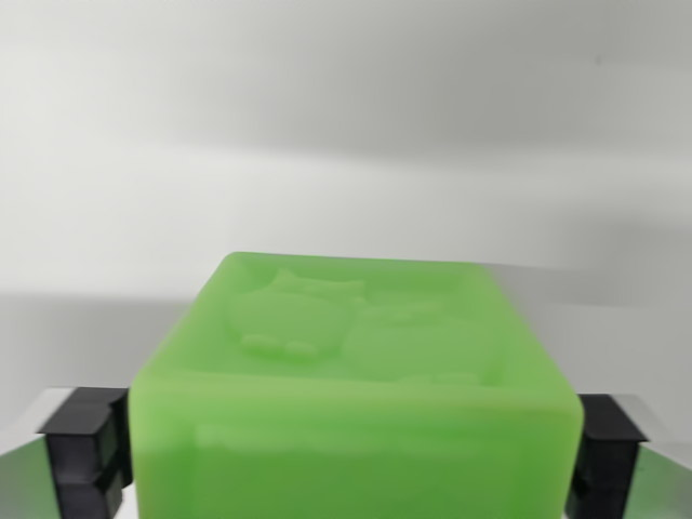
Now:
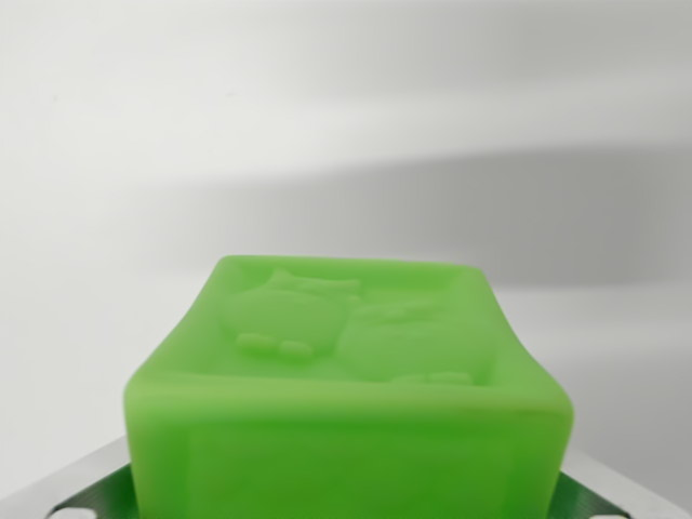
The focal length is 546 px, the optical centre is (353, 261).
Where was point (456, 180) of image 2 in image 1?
out of view
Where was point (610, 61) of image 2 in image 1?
out of view
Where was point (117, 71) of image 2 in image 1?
out of view
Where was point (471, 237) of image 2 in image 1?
out of view
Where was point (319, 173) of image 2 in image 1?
out of view
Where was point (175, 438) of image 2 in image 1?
moved
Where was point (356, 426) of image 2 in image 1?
moved
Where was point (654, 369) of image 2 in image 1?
out of view
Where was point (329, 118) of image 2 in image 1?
out of view
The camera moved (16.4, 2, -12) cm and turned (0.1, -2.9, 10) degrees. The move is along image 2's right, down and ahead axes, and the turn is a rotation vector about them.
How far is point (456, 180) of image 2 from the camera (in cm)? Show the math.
In image 1: out of view, so can't triangulate
Depth by eye ≈ 22.6 cm
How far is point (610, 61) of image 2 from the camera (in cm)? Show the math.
In image 1: out of view, so can't triangulate
Depth by eye ≈ 21.2 cm
